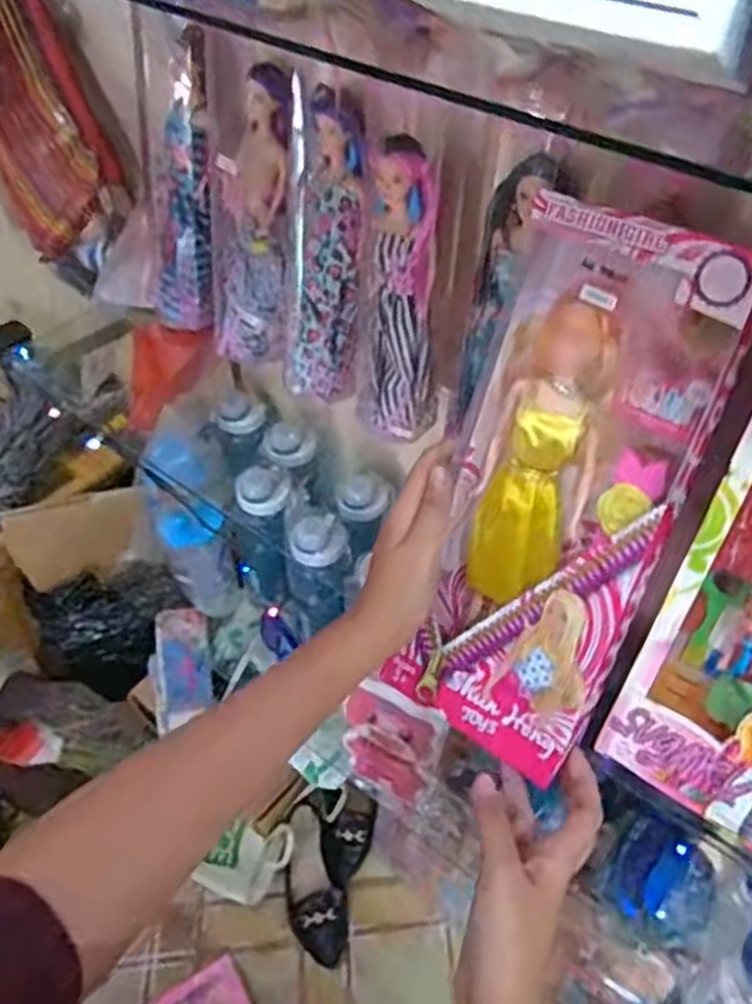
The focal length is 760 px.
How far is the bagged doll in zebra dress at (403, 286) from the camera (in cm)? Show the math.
Endpoints: (399, 132), (397, 440)
Physical size ~ 26.3 cm
Apparent size = sqrt((399 - 397)**2 + (440 - 132)**2) = 308 px
Depth = focal length * physical size / apparent size = 760 * 26.3 / 308 = 64.9 cm
